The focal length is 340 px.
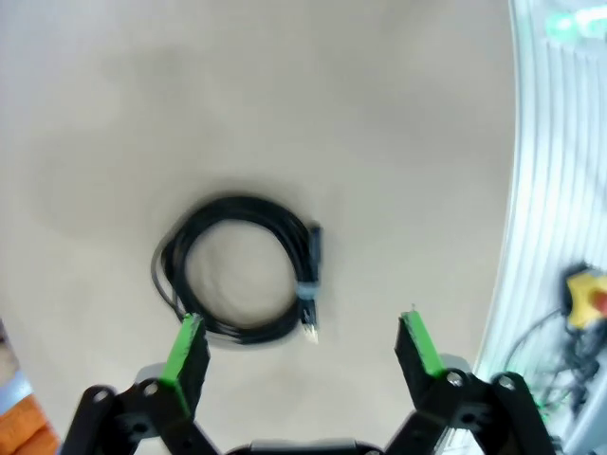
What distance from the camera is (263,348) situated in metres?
0.316

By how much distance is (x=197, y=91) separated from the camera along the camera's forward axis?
247 millimetres

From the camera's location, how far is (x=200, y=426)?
1.162 feet

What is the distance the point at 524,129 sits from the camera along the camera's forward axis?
0.390 m

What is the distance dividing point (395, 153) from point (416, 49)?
8.7 centimetres

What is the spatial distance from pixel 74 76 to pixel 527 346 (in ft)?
2.440

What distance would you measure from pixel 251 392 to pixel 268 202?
8.11 inches

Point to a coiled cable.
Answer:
(242, 271)

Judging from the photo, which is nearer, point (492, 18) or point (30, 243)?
point (492, 18)

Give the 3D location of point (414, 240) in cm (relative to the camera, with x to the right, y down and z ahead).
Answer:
(9.6, 0.6, 28.2)

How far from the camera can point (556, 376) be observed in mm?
483

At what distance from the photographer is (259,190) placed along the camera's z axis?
0.889 feet

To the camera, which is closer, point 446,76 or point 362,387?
point 446,76

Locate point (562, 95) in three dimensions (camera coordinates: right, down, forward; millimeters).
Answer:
(381, -202, 370)

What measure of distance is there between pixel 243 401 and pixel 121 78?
34.0 cm

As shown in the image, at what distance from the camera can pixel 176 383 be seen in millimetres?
100

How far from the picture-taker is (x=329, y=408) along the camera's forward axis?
34.1 centimetres

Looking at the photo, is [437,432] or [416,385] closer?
[437,432]
